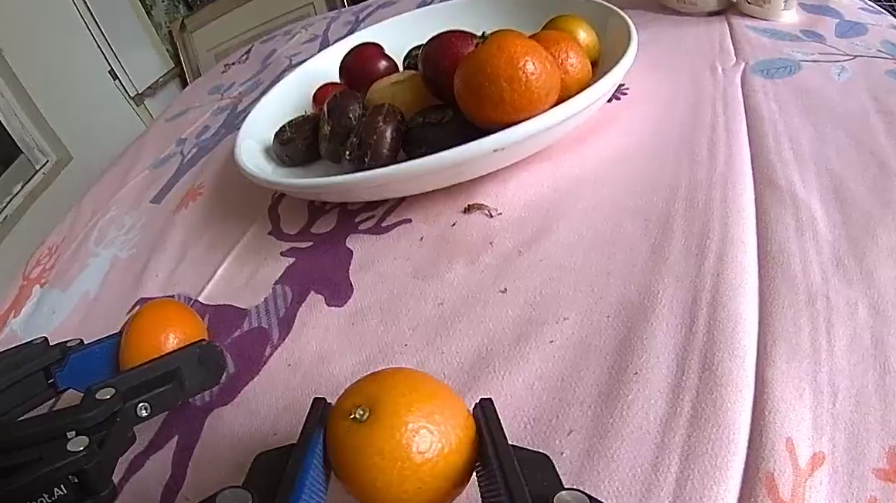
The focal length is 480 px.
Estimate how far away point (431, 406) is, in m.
0.10
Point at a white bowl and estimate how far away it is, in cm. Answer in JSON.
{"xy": [519, 11], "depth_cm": 31.1}
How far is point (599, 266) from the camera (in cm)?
16.4
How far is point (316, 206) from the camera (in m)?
0.26
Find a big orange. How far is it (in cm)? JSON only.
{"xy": [399, 433], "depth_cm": 9.9}
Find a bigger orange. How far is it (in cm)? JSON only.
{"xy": [507, 80], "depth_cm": 16.7}
